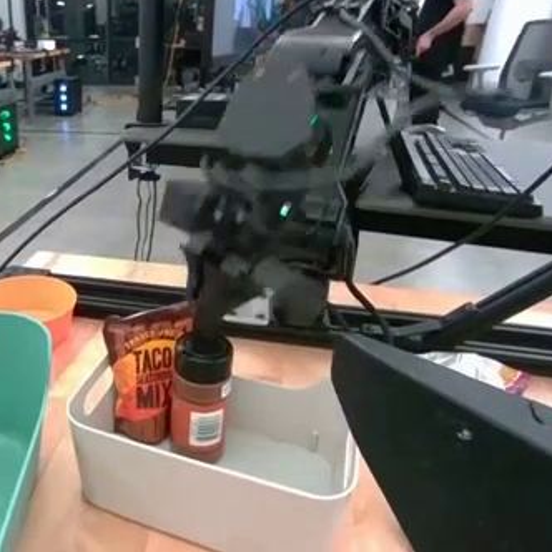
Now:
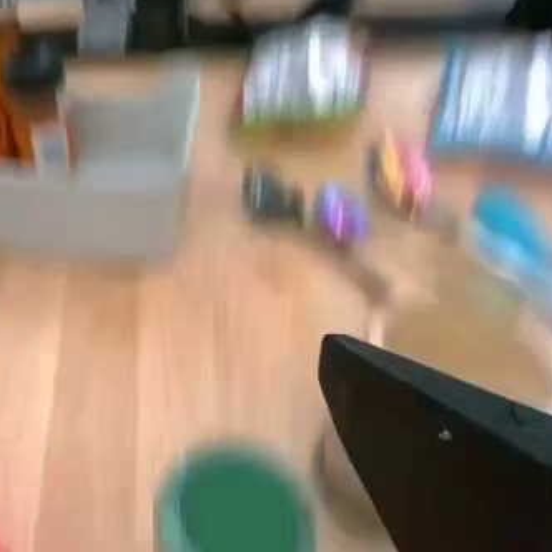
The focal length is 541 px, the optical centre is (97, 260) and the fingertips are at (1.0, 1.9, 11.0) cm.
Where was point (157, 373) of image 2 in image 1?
out of view
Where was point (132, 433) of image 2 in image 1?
out of view
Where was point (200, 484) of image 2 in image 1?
out of view
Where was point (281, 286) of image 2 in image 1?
out of view
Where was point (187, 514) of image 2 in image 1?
out of view
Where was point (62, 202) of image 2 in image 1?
[220, 492]
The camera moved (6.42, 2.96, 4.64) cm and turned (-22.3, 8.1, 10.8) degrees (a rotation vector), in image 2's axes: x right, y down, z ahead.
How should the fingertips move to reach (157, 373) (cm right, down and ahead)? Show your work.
Match in image 1: out of view, so can't triangulate
Depth by eye ≈ 30.9 cm
Right of the camera = (x - centre x) * depth / focal length = (157 - 97) * 30.9 / 541 = 3.4 cm
Down from the camera = (y - centre y) * depth / focal length = (373 - 260) * 30.9 / 541 = 6.5 cm
From the fingertips = (right, down, depth) - fingertips = (3.4, 6.5, 30.9) - (1.0, 1.9, 11.0) = (2.4, 4.6, 19.9) cm
Between the fingers? no
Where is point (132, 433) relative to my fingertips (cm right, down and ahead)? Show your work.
Match in image 1: out of view, so can't triangulate
Depth by eye ≈ 28.6 cm
Right of the camera = (x - centre x) * depth / focal length = (132 - 97) * 28.6 / 541 = 1.9 cm
Down from the camera = (y - centre y) * depth / focal length = (433 - 260) * 28.6 / 541 = 9.1 cm
From the fingertips = (right, down, depth) - fingertips = (1.9, 9.1, 28.6) - (1.0, 1.9, 11.0) = (0.9, 7.2, 17.6) cm
Between the fingers? no
